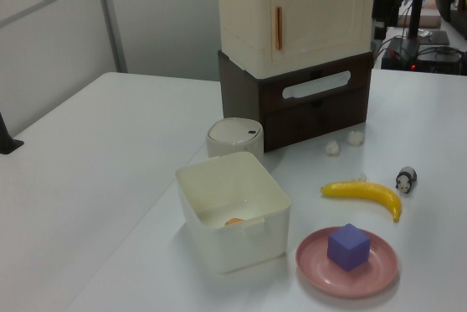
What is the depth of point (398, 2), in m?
1.03
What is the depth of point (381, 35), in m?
0.99
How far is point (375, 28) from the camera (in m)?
0.99
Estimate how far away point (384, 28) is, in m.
0.98
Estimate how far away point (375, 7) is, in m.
0.95
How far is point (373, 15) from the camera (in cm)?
95.7
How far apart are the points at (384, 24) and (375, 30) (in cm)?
2.1
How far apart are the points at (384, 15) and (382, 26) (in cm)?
3.2
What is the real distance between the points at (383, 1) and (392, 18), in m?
0.13
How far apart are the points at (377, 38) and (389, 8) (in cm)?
5.8
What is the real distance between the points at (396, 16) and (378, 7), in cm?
9.8
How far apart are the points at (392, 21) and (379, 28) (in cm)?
10.1
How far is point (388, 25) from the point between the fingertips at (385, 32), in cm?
4.4
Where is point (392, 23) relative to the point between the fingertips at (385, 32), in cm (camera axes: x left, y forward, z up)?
-2.3, 2.7, 2.6
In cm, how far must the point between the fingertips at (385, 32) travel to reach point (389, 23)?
4.4
